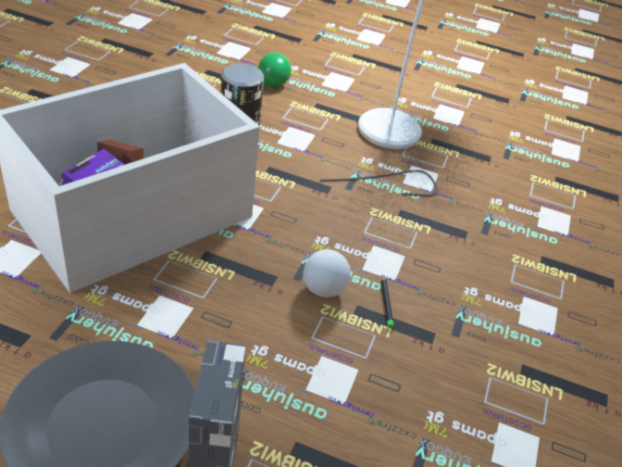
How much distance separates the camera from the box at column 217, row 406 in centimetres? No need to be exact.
64
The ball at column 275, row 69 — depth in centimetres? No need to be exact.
136
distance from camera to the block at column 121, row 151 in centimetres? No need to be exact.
101
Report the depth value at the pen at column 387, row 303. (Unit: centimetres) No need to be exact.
99
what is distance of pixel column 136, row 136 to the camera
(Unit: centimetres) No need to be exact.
111
